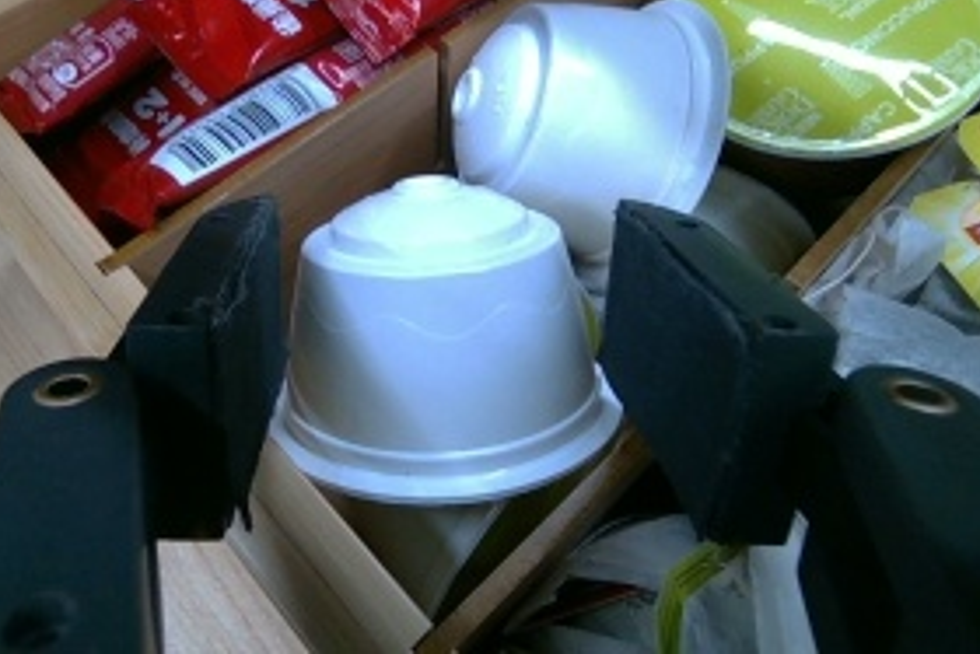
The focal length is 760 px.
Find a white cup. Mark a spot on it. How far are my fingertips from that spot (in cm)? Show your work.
Where the fingertips would meet: pixel (443, 292), depth ≈ 11.2 cm
White cup: pixel (593, 85), depth ≈ 12.1 cm
Forward = object depth − fingertip depth = 12.1 − 11.2 = 0.9 cm
Right of the fingertips ≈ 2.5 cm
Down from the fingertips ≈ -3.2 cm
Distance = √(forward² + right² + down²) = √(0.9² + 2.5² + (-3.2)²) = 4.2 cm
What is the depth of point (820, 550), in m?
0.064
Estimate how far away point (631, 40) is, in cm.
12.3
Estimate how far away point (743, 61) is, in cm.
13.1
